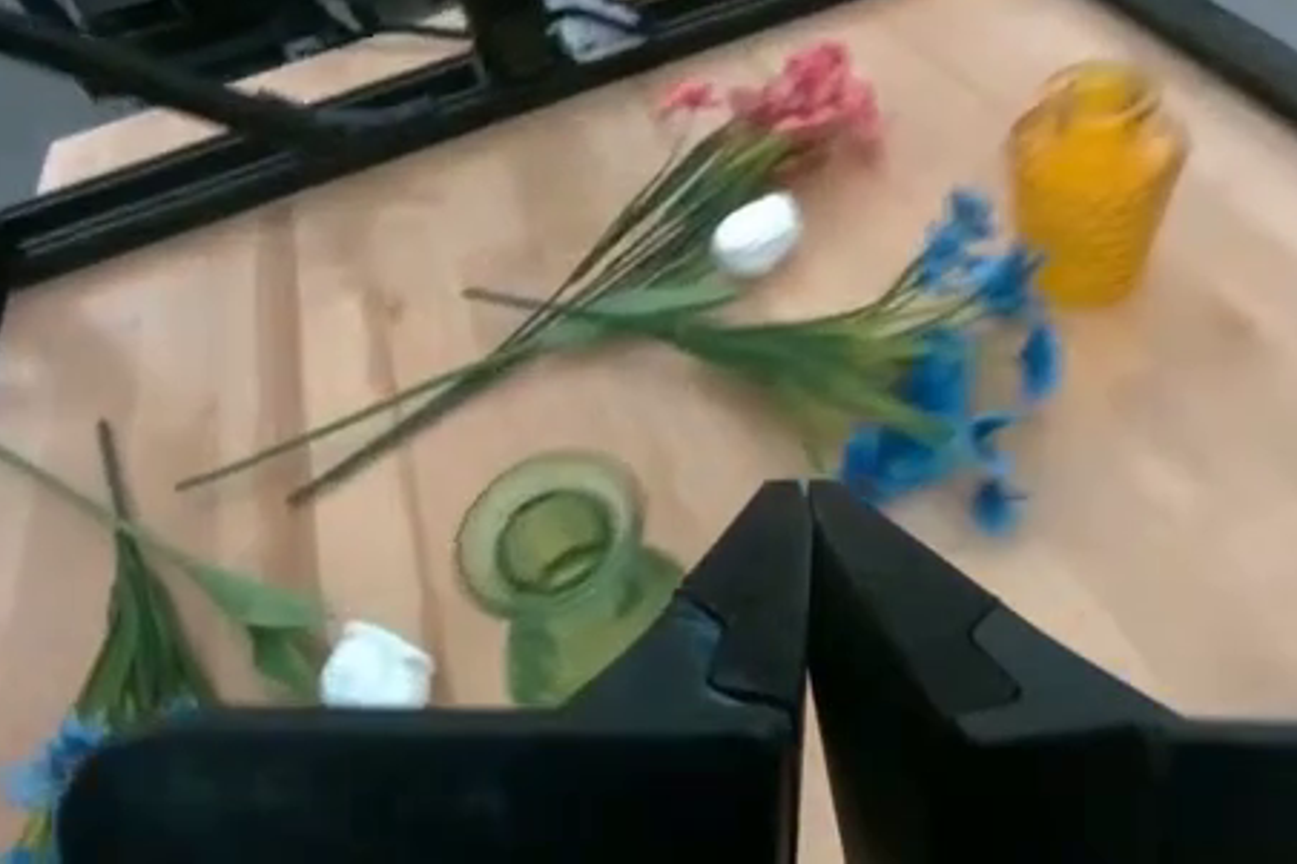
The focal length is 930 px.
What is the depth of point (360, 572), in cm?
39.9
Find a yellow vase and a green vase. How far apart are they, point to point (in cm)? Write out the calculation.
Yellow vase: pixel (1097, 144), depth ≈ 38.3 cm
Green vase: pixel (560, 566), depth ≈ 23.4 cm
Gap across the image ≈ 24.1 cm
Depth gap = 38.3 - 23.4 = 14.9 cm
Straight-line distance = √(gap across the image² + depth gap²) = √(24.1² + 14.9²) = 28.3 cm
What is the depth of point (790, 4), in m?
0.647
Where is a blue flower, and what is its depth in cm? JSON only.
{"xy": [38, 779], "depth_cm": 26.8}
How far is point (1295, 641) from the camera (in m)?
0.320
